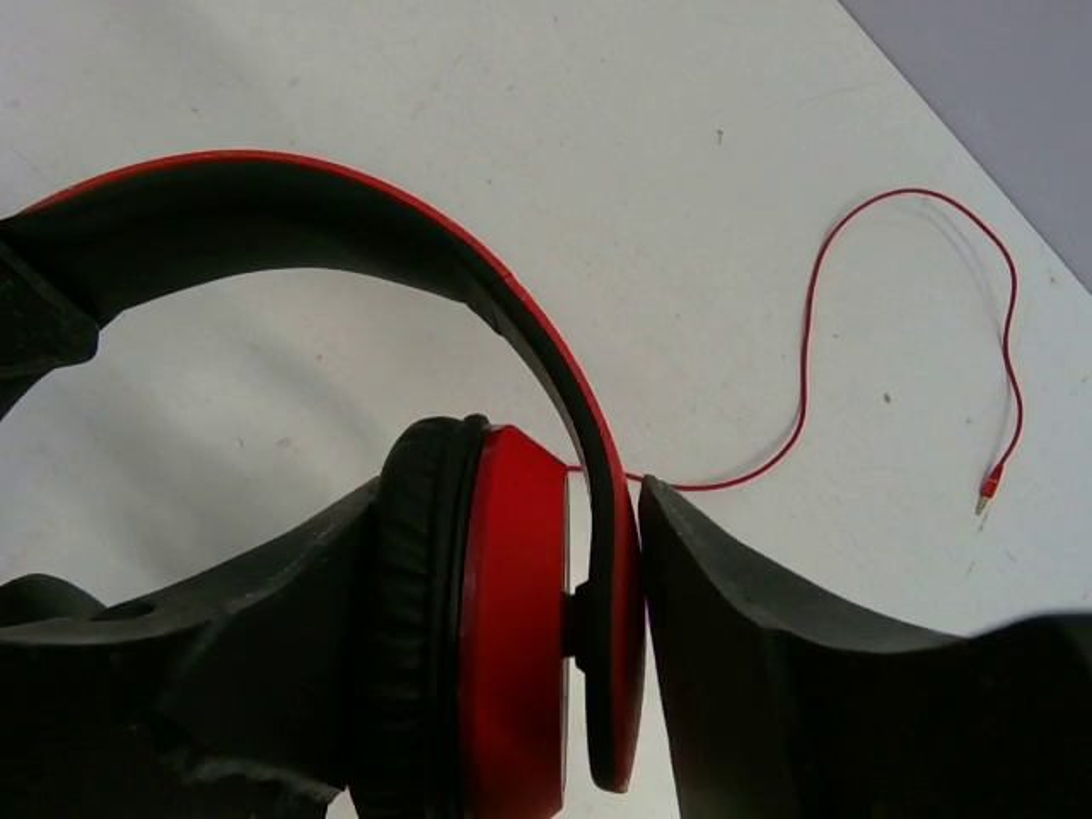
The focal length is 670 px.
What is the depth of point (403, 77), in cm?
36.9
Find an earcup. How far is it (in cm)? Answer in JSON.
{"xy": [403, 775], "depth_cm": 10.4}
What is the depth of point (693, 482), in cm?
38.8
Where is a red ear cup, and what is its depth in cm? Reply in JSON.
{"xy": [514, 575], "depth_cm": 11.4}
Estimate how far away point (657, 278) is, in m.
0.402
